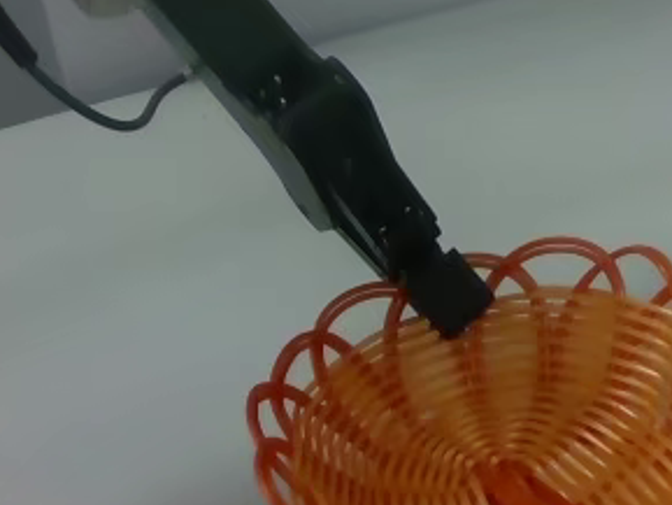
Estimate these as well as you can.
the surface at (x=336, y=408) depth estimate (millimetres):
382
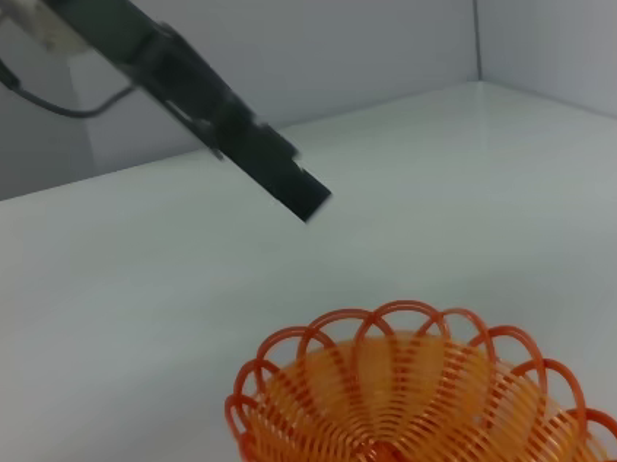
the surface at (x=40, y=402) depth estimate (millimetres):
453
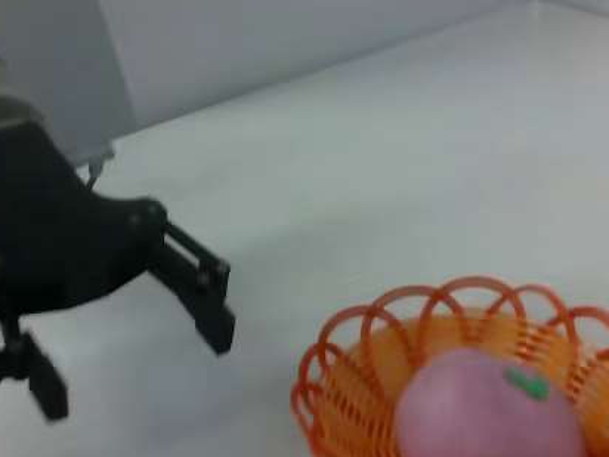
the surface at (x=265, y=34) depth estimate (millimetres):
832
